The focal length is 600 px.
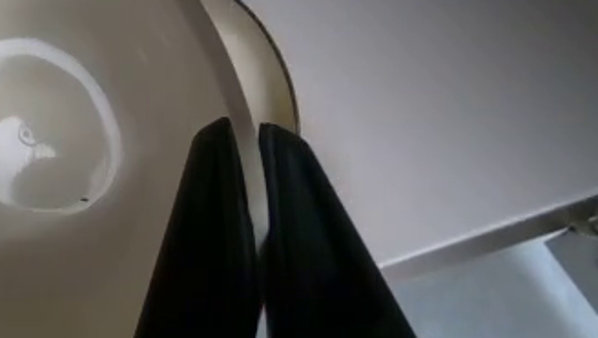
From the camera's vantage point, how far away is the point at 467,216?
8.50 inches

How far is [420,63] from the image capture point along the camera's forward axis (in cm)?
21.7

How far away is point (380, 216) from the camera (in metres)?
0.219

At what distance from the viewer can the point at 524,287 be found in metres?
0.583

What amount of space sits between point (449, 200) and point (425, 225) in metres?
0.012

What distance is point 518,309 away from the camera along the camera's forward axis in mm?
580

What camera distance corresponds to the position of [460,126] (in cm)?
21.6

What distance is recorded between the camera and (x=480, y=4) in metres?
0.215

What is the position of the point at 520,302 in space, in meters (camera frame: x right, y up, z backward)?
(0.198, -0.121, -0.581)

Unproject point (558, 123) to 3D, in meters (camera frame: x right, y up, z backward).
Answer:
(0.085, 0.015, -0.214)

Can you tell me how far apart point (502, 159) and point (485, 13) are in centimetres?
5.0

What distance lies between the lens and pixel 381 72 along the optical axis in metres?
0.218

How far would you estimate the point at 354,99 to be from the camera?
218 mm

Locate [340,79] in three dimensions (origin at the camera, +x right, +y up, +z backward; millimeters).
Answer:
(14, 32, -219)
